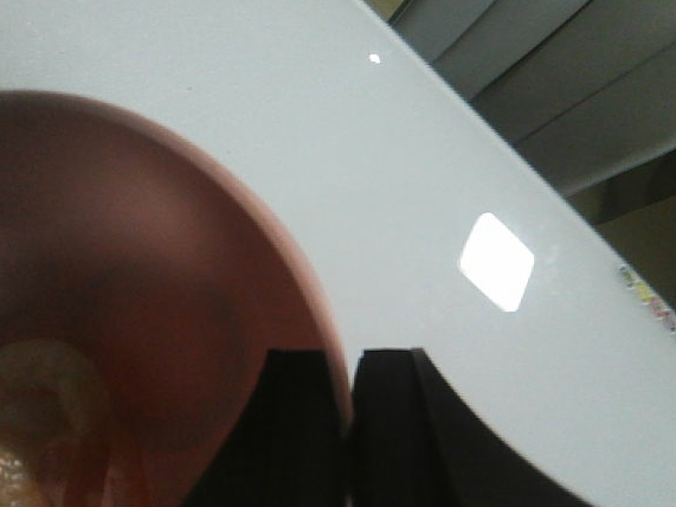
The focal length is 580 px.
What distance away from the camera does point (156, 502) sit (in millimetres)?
171

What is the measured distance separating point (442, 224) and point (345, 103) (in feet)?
0.464

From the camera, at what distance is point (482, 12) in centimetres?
95.1

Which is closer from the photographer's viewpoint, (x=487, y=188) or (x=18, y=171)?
(x=18, y=171)

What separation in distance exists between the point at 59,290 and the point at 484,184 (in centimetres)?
48.4

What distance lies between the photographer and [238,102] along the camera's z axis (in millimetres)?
455

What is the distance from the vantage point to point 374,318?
463mm

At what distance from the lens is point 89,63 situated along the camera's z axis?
1.291 feet

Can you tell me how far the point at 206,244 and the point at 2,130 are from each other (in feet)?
0.186

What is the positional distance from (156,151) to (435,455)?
10.4cm

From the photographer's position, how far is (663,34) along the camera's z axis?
0.898 meters

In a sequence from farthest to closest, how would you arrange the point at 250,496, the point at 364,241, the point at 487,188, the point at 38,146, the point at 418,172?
the point at 487,188, the point at 418,172, the point at 364,241, the point at 38,146, the point at 250,496

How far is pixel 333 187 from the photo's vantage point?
1.580 ft

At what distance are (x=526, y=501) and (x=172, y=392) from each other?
128 mm

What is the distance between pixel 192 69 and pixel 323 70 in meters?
0.126

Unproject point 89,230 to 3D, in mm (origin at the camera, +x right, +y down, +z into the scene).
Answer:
(-69, -6, 162)

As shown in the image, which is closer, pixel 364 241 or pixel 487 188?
pixel 364 241

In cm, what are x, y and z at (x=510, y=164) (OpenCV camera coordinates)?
(18.5, -9.6, 62.3)

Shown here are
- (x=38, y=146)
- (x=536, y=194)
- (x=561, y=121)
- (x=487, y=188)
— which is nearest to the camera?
(x=38, y=146)

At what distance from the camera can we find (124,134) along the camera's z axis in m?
0.145

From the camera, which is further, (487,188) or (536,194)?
(536,194)

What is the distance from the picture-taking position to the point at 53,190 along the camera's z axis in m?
0.152

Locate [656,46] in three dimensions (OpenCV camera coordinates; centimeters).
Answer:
(49.5, -32.1, 90.8)
